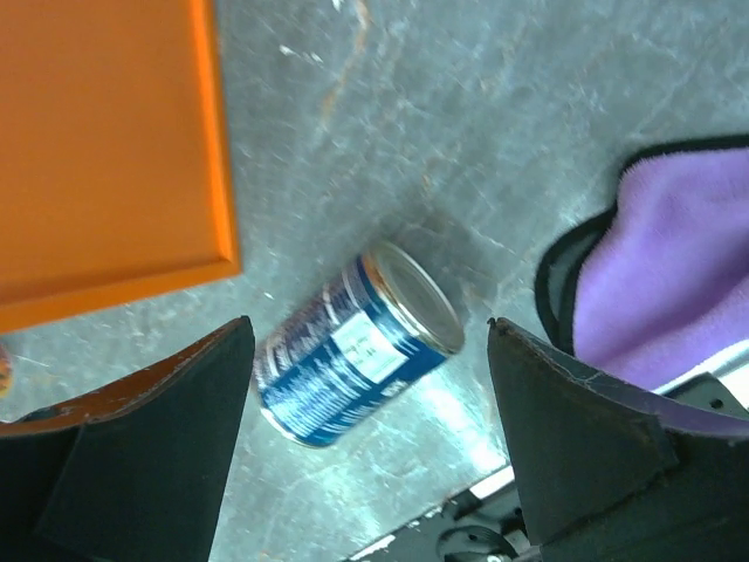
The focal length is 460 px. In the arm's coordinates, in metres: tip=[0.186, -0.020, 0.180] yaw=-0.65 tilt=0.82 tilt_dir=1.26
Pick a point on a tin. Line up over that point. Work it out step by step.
Tin: at (380, 324)
Spot straight below the gripper: (454, 277)
Error right in the image ≈ -0.024 m
Error up in the image ≈ -0.016 m
Image right, in the arm's axes = (cos(yaw), sin(yaw)) = (cos(-0.65), sin(-0.65)) = (0.796, -0.605)
Image up, in the arm's axes = (-sin(yaw), cos(yaw)) = (0.605, 0.796)
Move = error right × image right + error up × image up = -0.024 × (0.796, -0.605) + (-0.016) × (0.605, 0.796) = (-0.029, 0.002) m
New position = tip + move = (0.186, -0.020) + (-0.029, 0.002) = (0.157, -0.018) m
Distance to move = √((-0.029)² + 0.002²) = 0.029 m
Lined up already (within 0.02 m)? 0.029 ≥ 0.02, so no
